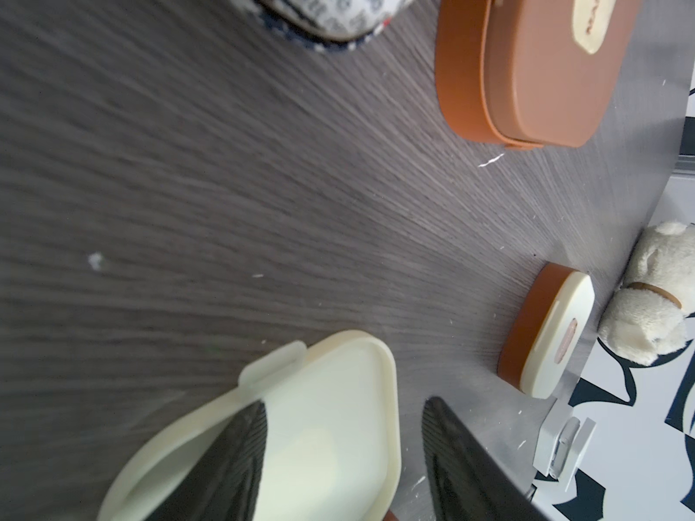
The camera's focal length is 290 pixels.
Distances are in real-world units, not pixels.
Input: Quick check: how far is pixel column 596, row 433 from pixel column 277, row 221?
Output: 85.4 cm or so.
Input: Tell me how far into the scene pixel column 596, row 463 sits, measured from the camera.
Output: I'd estimate 63.5 cm.
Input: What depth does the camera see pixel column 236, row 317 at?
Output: Pixel column 236, row 317 sits about 8.4 cm away.
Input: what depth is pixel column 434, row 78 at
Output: It's about 10.5 cm away.
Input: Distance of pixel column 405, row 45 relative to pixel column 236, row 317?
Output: About 9.5 cm, straight-line.
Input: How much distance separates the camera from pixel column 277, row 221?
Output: The camera is 8.3 cm from pixel column 277, row 221.
